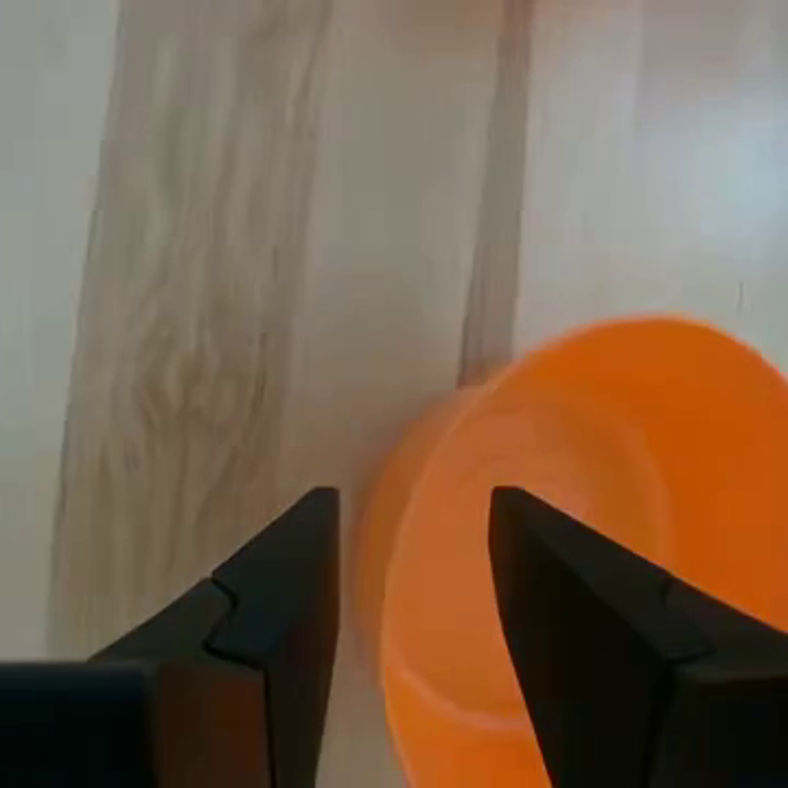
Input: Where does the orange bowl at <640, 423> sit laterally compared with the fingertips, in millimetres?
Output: Around 62 millimetres right.
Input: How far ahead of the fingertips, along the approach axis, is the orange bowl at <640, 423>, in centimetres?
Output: Around 7.1 centimetres to go.
